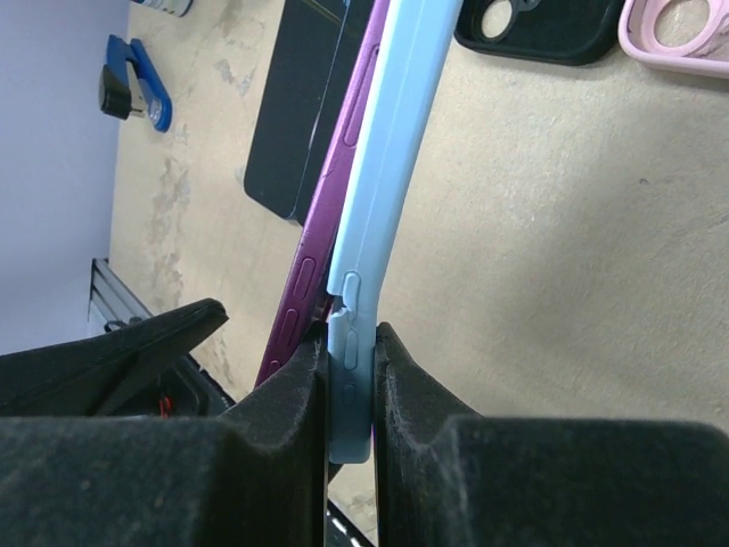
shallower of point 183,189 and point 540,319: point 540,319
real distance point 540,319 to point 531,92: 9.5cm
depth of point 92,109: 63.2cm
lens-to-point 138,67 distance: 54.0cm
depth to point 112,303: 64.3cm
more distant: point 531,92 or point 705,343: point 531,92
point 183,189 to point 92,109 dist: 26.8cm
